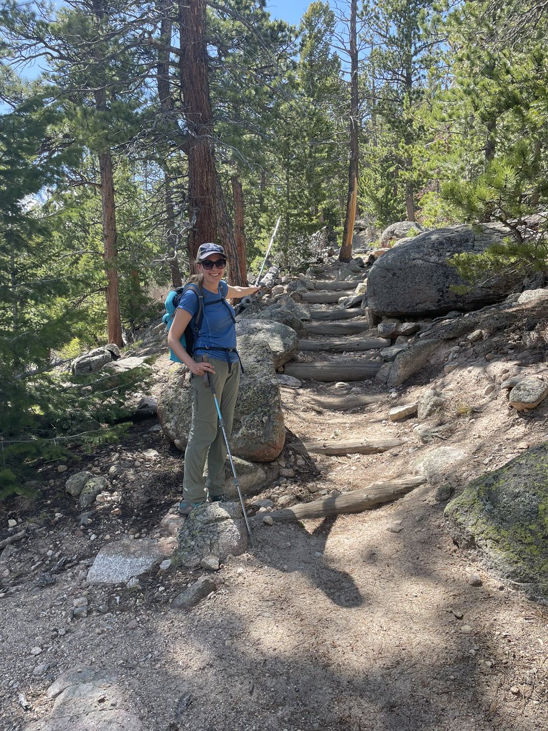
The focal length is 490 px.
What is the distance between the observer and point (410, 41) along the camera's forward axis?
66.2 ft

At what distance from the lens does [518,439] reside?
4184 mm

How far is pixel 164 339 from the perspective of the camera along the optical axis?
13078 mm

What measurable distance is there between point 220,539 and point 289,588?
0.68m

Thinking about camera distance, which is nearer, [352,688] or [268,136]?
[352,688]

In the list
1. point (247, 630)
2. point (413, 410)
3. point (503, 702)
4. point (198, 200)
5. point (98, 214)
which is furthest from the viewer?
point (98, 214)

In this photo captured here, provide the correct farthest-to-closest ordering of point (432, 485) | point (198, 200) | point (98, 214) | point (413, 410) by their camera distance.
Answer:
1. point (98, 214)
2. point (198, 200)
3. point (413, 410)
4. point (432, 485)

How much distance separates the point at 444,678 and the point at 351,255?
1885 cm

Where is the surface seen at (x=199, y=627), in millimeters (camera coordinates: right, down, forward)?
(-471, 1654, 3096)

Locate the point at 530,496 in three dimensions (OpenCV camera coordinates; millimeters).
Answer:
(1679, 856, 3217)

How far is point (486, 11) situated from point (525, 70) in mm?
1007

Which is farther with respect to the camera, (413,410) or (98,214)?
(98,214)

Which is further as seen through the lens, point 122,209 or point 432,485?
point 122,209

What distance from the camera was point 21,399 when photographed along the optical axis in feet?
15.4

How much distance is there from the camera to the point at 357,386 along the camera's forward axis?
24.4ft

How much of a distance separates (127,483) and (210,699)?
104 inches

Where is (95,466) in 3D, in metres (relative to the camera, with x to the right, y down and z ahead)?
(-1.90, 1.08, 5.25)

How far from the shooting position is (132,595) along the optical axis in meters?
3.51

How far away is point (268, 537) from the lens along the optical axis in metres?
3.98

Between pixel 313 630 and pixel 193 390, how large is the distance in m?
2.02

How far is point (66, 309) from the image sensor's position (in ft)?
16.8

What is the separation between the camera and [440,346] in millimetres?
6734

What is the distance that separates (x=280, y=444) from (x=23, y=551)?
2.52m
